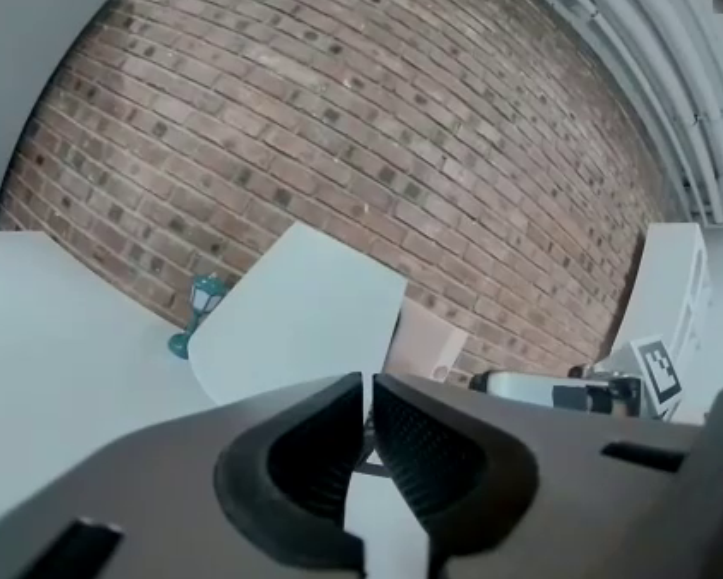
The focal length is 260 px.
Input: Taking depth into account, what's the distance between the point at <578, 328> and the shade near <206, 293>?
Output: 124.9 cm.
Input: Taking depth into account, what's the distance between the point at <293, 250> and the point at <381, 288>?
Output: 9.7 cm.
Input: Taking depth into account, what's the distance between the point at <305, 172> and the point at <581, 328>?
Output: 116.9 cm.
Input: Taking depth into account, what's the distance between the point at <530, 165> and the point at <211, 350>?
Output: 92.7 cm.
Input: Depth ordering question: the point at <293, 250> in front of the shade near <206, 293> relative to the camera? (Y/N)
Output: Y.
Input: The point at <530, 165> is how far from the camera?
Output: 67.4 cm.
Input: Quick one: how much further out is the point at <581, 328> than the point at <305, 172>?
Output: 32.4 cm.
